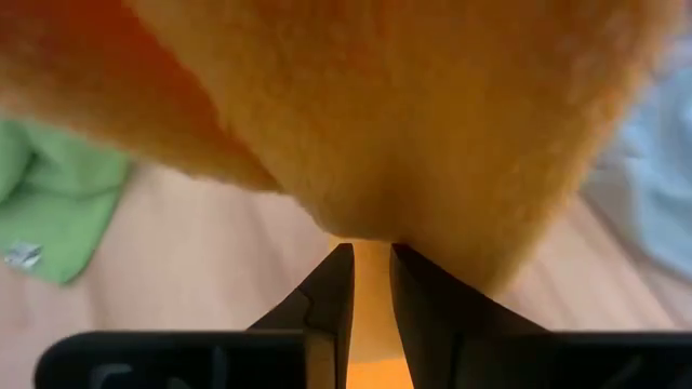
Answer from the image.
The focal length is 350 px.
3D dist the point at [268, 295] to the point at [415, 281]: 7.4 in.
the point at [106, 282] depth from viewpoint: 10.2 in.
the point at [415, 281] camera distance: 3.1 in.
